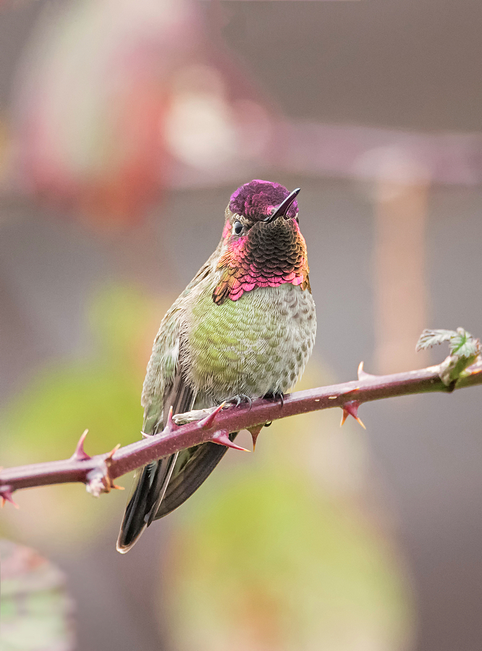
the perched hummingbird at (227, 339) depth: 19.3 centimetres
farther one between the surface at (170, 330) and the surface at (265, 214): the surface at (170, 330)
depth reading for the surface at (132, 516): 17.3 centimetres
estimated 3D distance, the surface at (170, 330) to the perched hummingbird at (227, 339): 1.3 centimetres
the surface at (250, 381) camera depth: 19.7 centimetres
